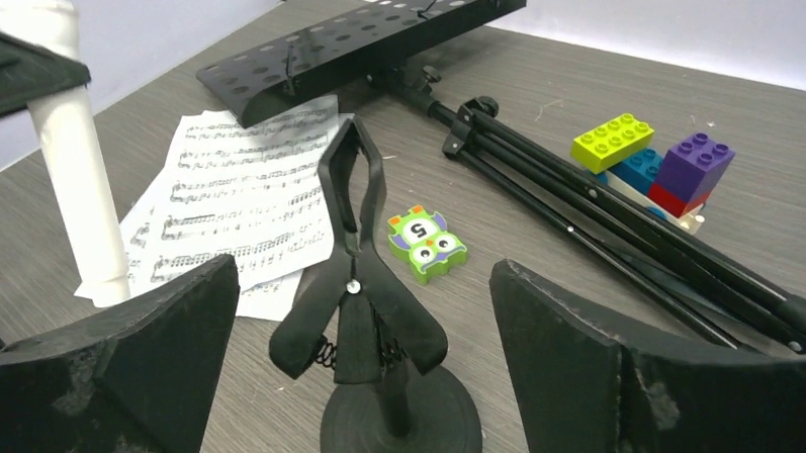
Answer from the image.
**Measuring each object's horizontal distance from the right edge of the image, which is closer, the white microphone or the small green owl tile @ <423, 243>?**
The small green owl tile

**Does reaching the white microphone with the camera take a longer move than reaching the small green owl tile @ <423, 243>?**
No

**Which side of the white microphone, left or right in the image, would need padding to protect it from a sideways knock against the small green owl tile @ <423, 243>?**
Right

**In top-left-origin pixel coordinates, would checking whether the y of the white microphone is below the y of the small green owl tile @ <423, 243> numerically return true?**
Yes

